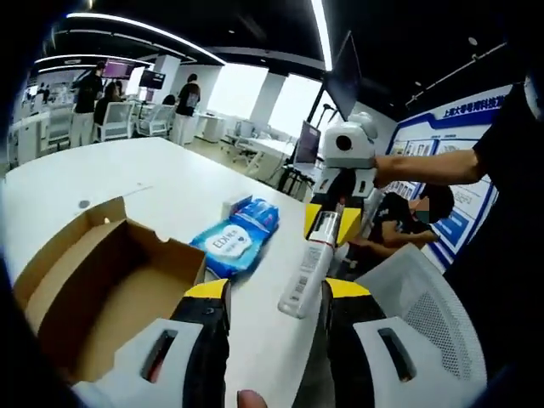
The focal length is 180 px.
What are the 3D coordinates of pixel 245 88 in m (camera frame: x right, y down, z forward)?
(-0.962, -3.303, 4.409)

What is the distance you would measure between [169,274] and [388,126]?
5136 millimetres

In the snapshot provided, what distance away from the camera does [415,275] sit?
8.37 inches

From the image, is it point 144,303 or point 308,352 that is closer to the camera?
point 144,303

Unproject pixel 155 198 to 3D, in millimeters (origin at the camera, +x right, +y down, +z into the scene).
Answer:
(-350, -11, 427)

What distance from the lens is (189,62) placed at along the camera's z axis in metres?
4.32

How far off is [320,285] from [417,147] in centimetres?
327.9

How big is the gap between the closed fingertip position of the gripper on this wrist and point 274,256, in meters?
0.31

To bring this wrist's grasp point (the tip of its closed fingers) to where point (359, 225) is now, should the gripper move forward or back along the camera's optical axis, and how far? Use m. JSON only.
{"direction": "forward", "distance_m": 0.072}

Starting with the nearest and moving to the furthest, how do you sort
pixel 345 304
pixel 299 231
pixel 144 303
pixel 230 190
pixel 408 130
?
pixel 345 304, pixel 144 303, pixel 299 231, pixel 230 190, pixel 408 130

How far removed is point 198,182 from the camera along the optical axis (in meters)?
0.62

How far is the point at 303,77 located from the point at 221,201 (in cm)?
483.5

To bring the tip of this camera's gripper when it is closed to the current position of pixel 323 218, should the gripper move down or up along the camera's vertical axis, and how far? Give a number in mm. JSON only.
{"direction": "up", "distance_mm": 32}

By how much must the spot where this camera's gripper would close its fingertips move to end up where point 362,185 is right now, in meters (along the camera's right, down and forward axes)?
(0.117, -0.073, 0.101)

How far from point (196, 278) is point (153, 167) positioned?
1.983ft

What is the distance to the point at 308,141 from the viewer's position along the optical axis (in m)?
0.94

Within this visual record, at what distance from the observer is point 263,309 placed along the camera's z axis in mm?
276

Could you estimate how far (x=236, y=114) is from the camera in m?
4.67

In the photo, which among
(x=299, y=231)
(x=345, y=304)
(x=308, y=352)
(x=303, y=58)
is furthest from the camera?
(x=303, y=58)

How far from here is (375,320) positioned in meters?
0.06

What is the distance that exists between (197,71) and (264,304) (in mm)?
6773

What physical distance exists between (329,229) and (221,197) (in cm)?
46.6

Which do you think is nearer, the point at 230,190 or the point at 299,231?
the point at 299,231

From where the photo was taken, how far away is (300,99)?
4.19 meters

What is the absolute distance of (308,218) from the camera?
0.21 m

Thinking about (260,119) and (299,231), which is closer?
(299,231)

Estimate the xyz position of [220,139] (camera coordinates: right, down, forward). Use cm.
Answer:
(-155.6, -168.8, 446.2)
